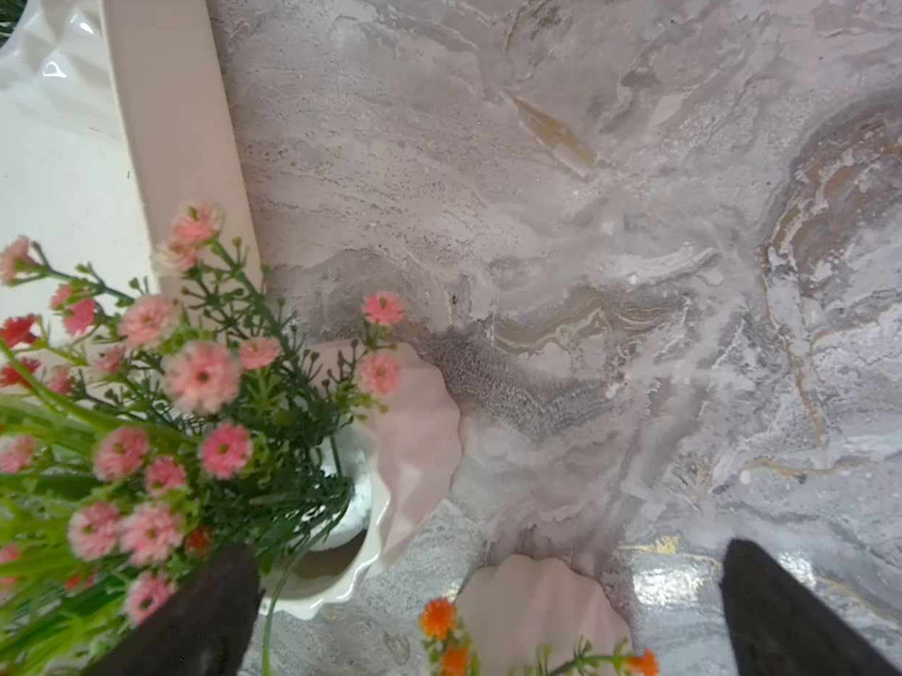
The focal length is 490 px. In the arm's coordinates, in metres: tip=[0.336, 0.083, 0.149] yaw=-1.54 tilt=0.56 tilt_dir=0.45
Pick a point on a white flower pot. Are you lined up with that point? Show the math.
White flower pot: pixel (523, 602)
Spot straight below the gripper: (560, 424)
Offset right in the image: about -0.011 m
Offset up in the image: about -0.058 m
Image right, in the arm's axes = (cos(yaw), sin(yaw)) = (cos(-1.54), sin(-1.54)) = (0.031, -1.000)
Image up, in the arm's axes = (-sin(yaw), cos(yaw)) = (1.000, 0.031)
Move = offset right * image right + offset up * image up = -0.011 * (0.031, -1.000) + (-0.058) * (1.000, 0.031) = (-0.058, 0.009) m
Goal = tip + move = (0.336, 0.083) + (-0.058, 0.009) = (0.278, 0.092) m
Length of the move = sqrt((-0.058)^2 + 0.009^2) = 0.059 m
Lined up (within 0.02 m)? 0.059 >= 0.02, so no
